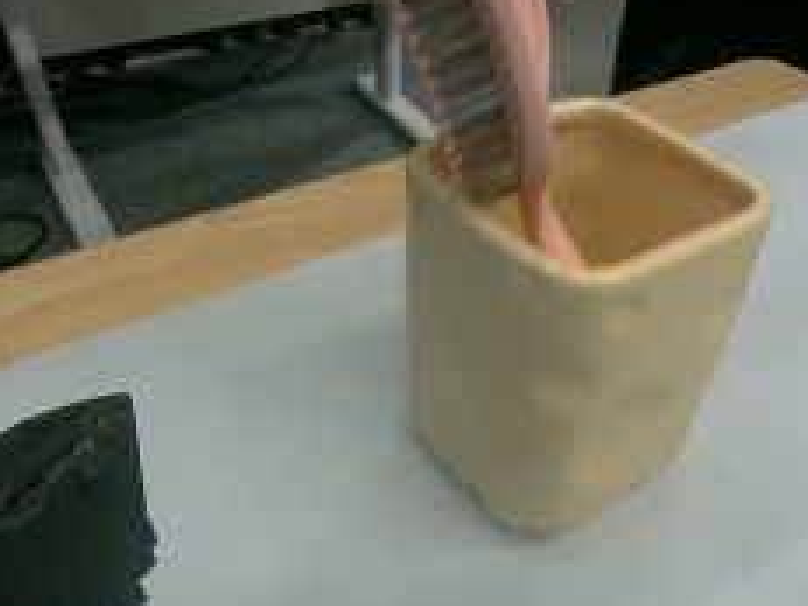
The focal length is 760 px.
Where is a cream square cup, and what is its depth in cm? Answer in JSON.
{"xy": [571, 352], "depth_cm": 19.0}
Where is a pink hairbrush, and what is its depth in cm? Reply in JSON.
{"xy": [477, 99], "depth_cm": 17.2}
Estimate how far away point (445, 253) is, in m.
0.207
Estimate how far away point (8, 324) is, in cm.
35.2
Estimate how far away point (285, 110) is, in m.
1.797
